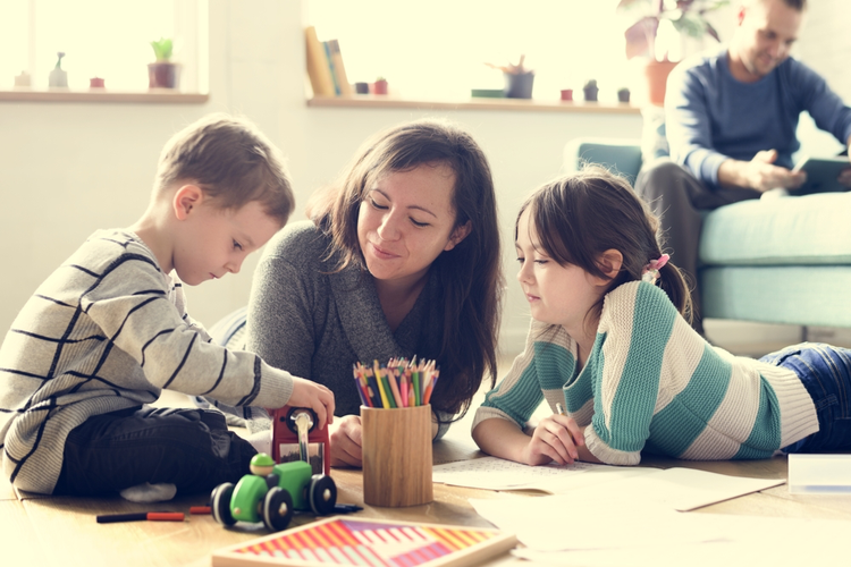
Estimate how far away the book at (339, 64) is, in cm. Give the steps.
Opposite edges: (330, 40), (345, 96)
Physical size across the line of sight: about 21.5 cm
Size in the image = sqrt((345 - 330)^2 + (96 - 40)^2) = 58 px
Focal length: about 860 px
Distance from the camera = focal length * physical size / size in the image = 860 * 21.5 / 58 = 318.8 cm
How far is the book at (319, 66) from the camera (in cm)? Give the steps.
Opposite edges: (307, 27), (326, 96)
Physical size across the line of sight: about 26.3 cm
Size in the image = sqrt((326 - 307)^2 + (96 - 27)^2) = 72 px
Distance from the camera = focal length * physical size / size in the image = 860 * 26.3 / 72 = 314.1 cm
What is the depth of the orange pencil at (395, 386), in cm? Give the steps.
Opposite edges: (388, 368), (401, 408)
Physical size across the line of sight: about 4.6 cm
Size in the image = sqrt((401 - 388)^2 + (408 - 368)^2) = 42 px
Distance from the camera = focal length * physical size / size in the image = 860 * 4.6 / 42 = 94.2 cm
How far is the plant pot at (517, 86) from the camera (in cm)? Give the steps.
Opposite edges: (503, 74), (534, 74)
Physical size across the line of sight: about 12.1 cm
Size in the image = 534 - 503 = 31 px
Distance from the camera = focal length * physical size / size in the image = 860 * 12.1 / 31 = 335.7 cm
